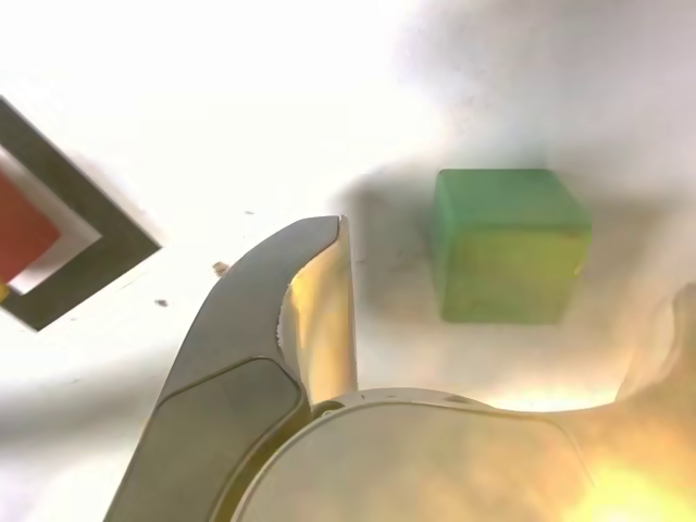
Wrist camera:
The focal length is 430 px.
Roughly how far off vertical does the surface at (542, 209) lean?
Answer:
about 2 degrees
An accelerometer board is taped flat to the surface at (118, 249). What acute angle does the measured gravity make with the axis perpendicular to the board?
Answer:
about 1 degree
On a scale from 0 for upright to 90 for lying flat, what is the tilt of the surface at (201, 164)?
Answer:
about 90 degrees
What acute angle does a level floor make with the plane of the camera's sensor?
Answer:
about 35 degrees
